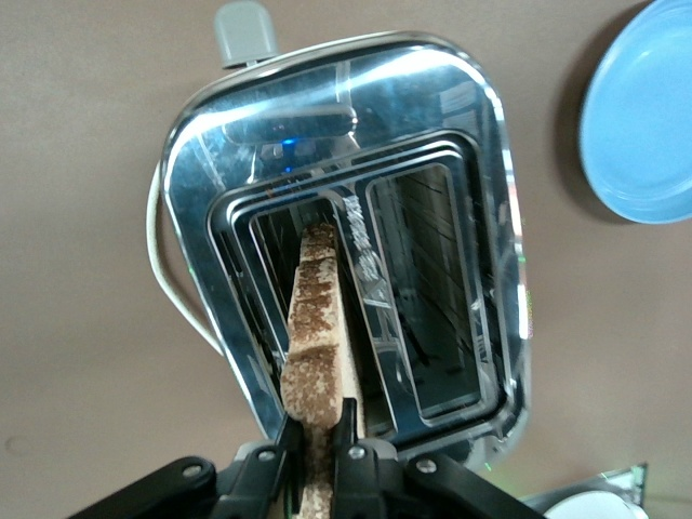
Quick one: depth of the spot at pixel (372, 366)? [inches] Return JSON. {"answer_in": 8}
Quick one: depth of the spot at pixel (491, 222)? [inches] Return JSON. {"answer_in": 8}
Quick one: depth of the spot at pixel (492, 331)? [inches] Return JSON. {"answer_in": 8}
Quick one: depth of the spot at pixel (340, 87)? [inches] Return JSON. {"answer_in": 6}
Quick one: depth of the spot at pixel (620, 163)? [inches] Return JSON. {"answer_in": 15}
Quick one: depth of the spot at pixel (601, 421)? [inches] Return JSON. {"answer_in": 20}
